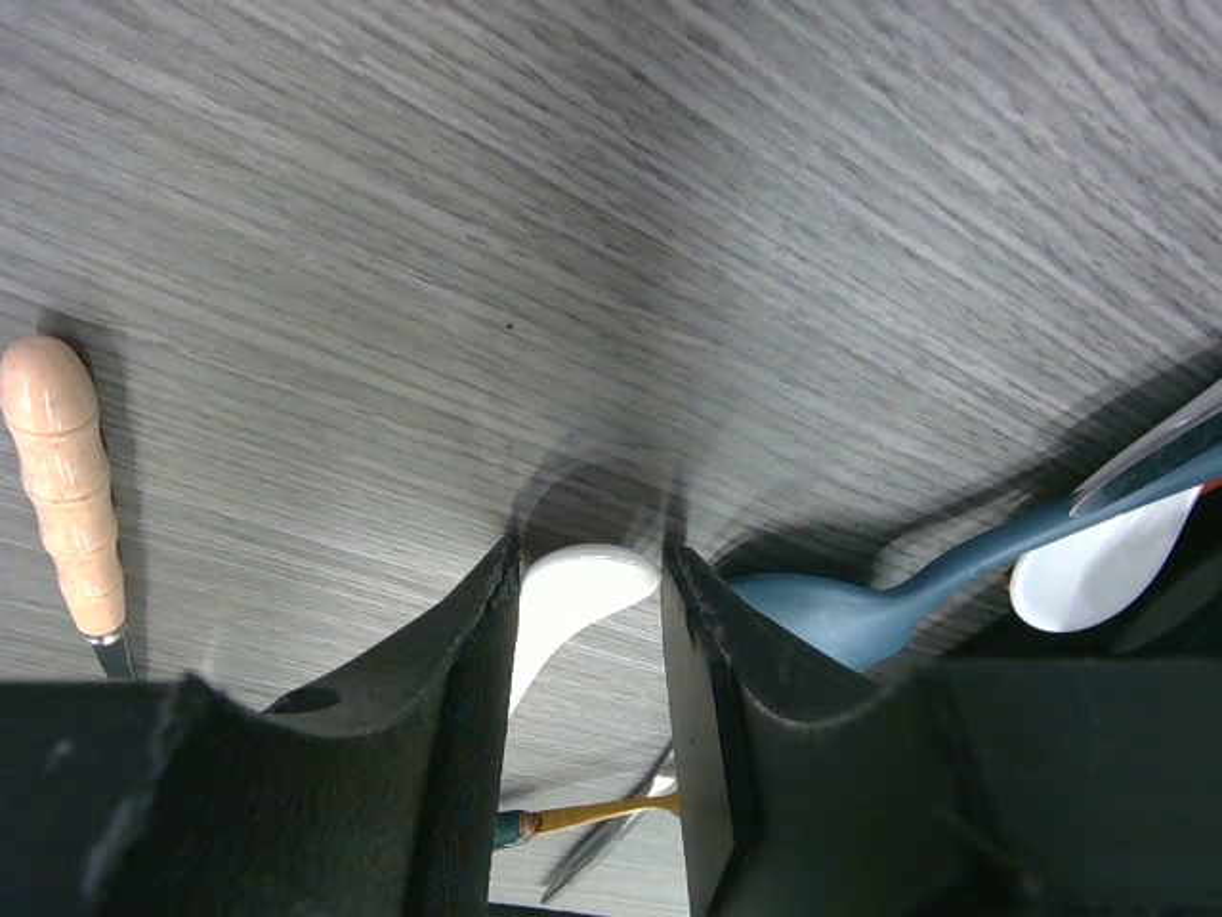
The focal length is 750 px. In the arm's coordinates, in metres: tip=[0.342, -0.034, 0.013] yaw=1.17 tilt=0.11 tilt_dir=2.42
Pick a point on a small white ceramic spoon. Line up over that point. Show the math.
Small white ceramic spoon: pixel (575, 598)
Where the gripper would land: (595, 554)
Gap right in the image ≈ -0.005 m
Gap up in the image ≈ -0.010 m
Image right, in the arm's axes = (cos(yaw), sin(yaw)) = (cos(1.17), sin(1.17)) = (0.390, 0.921)
Image up, in the arm's axes = (-sin(yaw), cos(yaw)) = (-0.921, 0.390)
Move = gap right × image right + gap up × image up = -0.005 × (0.390, 0.921) + (-0.010) × (-0.921, 0.390) = (0.007, -0.009) m
New position = tip + move = (0.342, -0.034) + (0.007, -0.009) = (0.349, -0.043) m
Distance to move = √(0.007² + (-0.009)²) = 0.011 m
Lined up before moving (within 0.02 m)? 0.011 < 0.02, so yes
